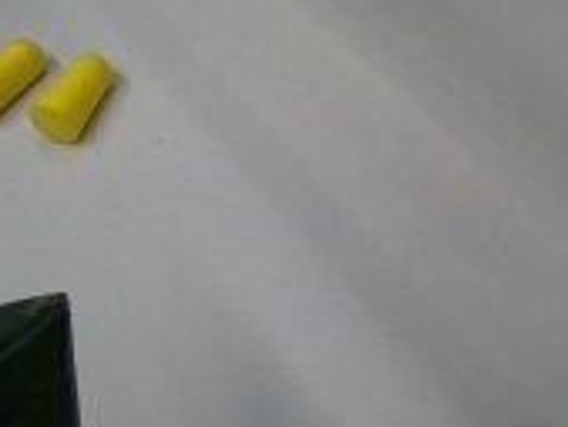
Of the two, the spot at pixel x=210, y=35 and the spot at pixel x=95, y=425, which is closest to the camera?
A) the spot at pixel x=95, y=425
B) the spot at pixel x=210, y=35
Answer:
A
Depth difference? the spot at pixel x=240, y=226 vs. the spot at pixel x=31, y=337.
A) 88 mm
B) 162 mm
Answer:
A
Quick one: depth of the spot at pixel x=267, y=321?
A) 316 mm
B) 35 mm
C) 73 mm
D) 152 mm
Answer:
D
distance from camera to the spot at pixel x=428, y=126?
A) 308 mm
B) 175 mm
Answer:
B
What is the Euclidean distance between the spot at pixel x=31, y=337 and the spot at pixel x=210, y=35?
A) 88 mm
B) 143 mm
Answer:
B
